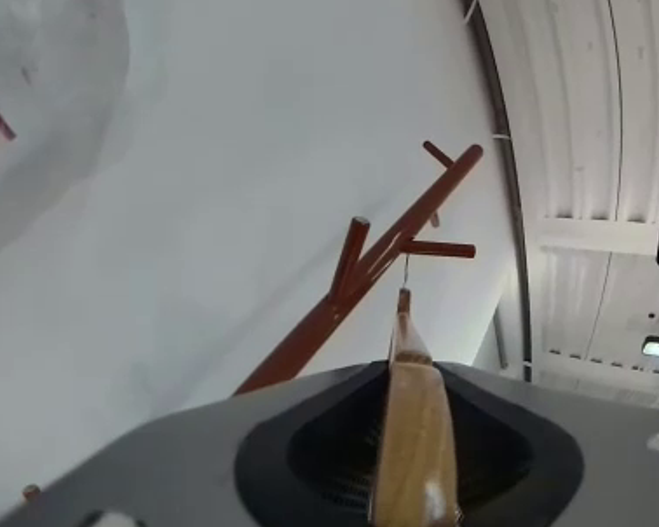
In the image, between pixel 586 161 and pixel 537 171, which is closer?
pixel 586 161

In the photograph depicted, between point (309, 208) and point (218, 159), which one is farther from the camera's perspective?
point (309, 208)

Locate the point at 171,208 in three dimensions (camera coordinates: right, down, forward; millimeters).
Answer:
(-264, -85, 424)

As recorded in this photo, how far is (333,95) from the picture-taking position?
1.845 feet

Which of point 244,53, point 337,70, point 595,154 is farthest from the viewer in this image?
point 595,154

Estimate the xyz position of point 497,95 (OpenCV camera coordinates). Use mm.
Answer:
(852, -906, 1040)

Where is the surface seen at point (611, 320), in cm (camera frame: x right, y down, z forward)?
(220.3, 54.1, 135.4)

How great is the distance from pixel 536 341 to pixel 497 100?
2.246 meters

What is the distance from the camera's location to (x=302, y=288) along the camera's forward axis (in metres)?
0.597

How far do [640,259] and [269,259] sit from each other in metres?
2.074

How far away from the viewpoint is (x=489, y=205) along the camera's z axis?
118.9cm

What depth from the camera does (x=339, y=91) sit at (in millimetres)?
568

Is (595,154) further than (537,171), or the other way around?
(537,171)

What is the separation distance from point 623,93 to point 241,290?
1.700 metres

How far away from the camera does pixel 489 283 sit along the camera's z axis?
130.7 cm

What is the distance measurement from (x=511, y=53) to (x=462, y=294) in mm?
1235

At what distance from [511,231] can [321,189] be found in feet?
5.034

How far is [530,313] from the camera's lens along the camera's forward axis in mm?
1819

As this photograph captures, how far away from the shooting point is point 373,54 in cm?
60.5

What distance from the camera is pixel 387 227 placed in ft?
2.416

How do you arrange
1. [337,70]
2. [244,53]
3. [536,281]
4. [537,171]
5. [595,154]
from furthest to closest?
[536,281] → [537,171] → [595,154] → [337,70] → [244,53]

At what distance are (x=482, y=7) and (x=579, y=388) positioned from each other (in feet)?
12.417

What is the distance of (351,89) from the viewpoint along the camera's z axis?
0.587 meters
